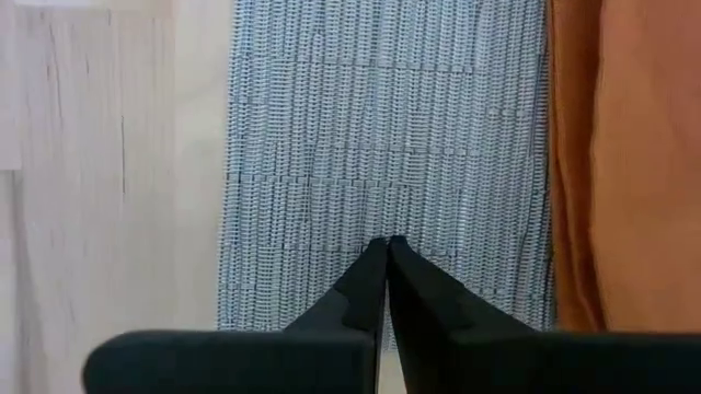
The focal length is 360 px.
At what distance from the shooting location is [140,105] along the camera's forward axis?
0.253 feet

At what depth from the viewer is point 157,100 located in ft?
0.254

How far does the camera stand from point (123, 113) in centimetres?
7.7

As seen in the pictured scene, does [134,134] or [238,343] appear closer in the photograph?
[238,343]

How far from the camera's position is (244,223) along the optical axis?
9.1 centimetres

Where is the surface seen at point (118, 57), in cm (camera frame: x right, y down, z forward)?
(-5.0, -3.1, 7.5)

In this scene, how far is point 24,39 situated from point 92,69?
0.046 ft

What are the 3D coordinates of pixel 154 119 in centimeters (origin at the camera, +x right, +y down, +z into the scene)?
(-4.4, -1.8, 7.8)

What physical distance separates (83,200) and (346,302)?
0.064 meters

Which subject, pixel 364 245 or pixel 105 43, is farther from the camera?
pixel 364 245

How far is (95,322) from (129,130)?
48 mm

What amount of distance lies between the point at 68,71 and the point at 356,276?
7.6 centimetres

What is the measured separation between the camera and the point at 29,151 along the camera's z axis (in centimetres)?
7.7

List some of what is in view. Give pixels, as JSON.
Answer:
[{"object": "napkin", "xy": [624, 153]}]

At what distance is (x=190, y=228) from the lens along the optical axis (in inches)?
3.36

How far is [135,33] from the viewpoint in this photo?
7.4cm

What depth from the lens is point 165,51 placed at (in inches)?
3.01
